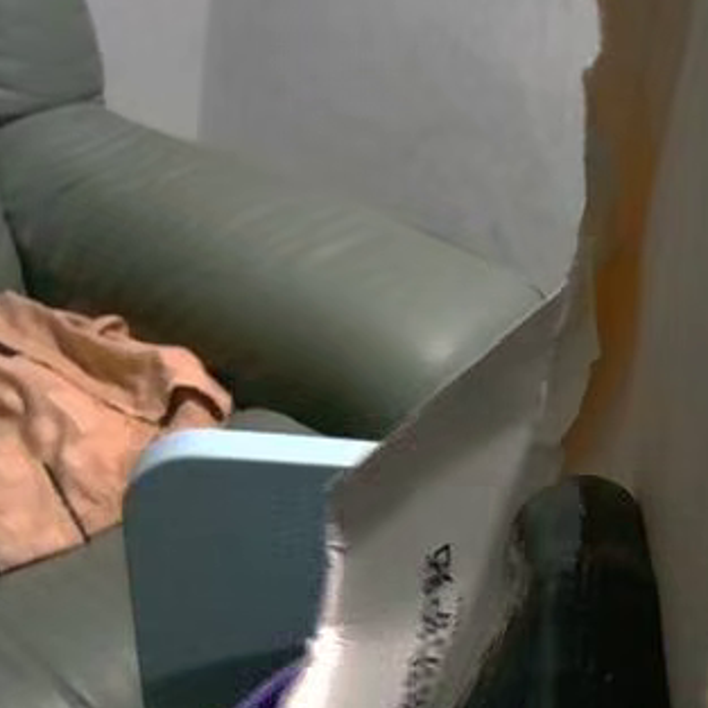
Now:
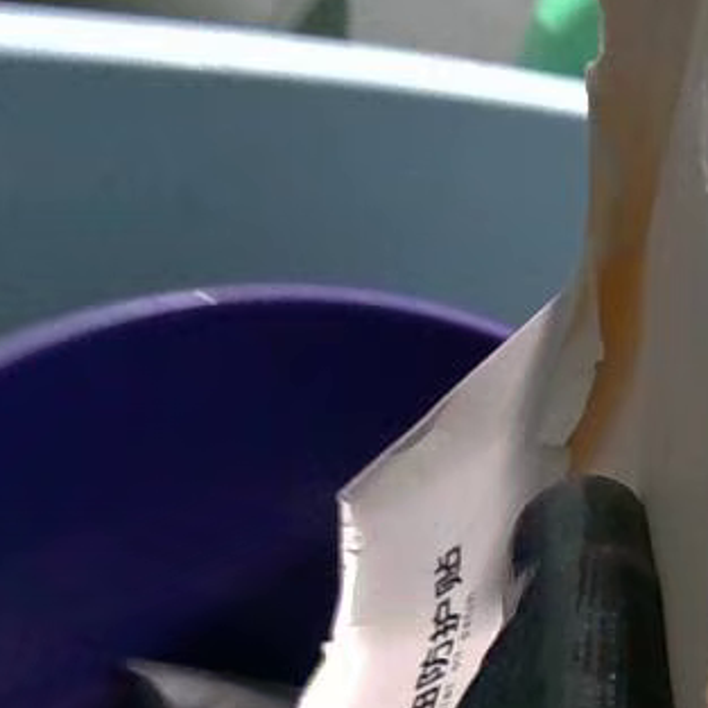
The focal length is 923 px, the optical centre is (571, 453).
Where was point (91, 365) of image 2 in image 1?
hidden
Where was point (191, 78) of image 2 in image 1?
hidden
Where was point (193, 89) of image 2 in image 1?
hidden
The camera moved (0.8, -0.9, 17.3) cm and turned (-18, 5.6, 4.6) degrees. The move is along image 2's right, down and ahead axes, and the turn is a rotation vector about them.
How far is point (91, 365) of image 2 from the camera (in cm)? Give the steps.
Same point in image 1: hidden, so can't triangulate
Estimated depth ≈ 27.8 cm
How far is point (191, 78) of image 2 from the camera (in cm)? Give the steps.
Same point in image 1: hidden, so can't triangulate
Estimated depth ≈ 29.4 cm
